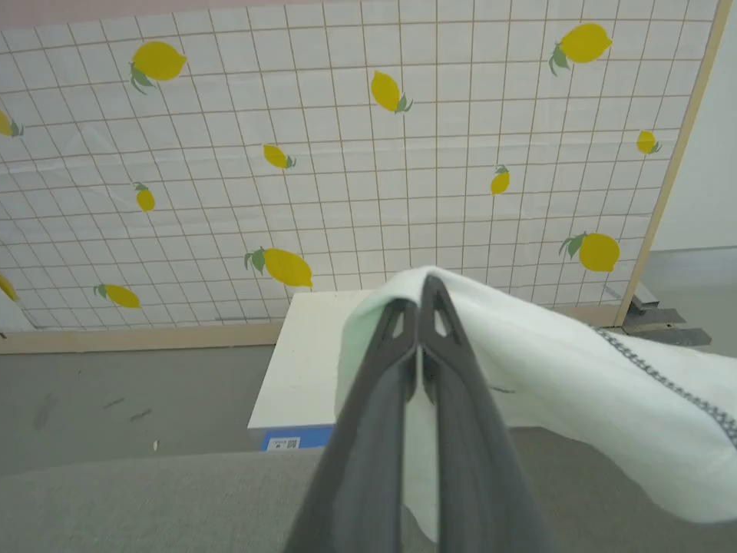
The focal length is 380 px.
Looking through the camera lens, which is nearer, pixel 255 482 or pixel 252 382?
pixel 255 482

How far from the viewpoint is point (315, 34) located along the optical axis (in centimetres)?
49.9

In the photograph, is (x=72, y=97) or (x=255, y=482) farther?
(x=72, y=97)

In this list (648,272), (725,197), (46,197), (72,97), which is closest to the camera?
(72,97)

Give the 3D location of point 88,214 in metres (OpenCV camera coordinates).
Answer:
(-0.478, -0.107, 0.672)

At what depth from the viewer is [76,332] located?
846mm

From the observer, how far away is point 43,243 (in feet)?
2.33

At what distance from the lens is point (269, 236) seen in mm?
685

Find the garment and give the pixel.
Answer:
(606,399)

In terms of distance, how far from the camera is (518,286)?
0.73 metres

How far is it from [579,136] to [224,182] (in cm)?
57.5

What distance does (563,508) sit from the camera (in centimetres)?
20.5

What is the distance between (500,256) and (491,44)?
0.36 m

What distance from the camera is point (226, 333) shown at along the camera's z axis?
0.84 m

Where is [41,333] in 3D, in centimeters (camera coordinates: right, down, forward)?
(-70.1, 12.2, 85.1)

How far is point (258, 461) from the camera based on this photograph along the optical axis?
10.69 inches

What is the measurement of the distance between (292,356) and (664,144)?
703mm

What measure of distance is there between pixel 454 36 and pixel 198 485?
56.9 centimetres
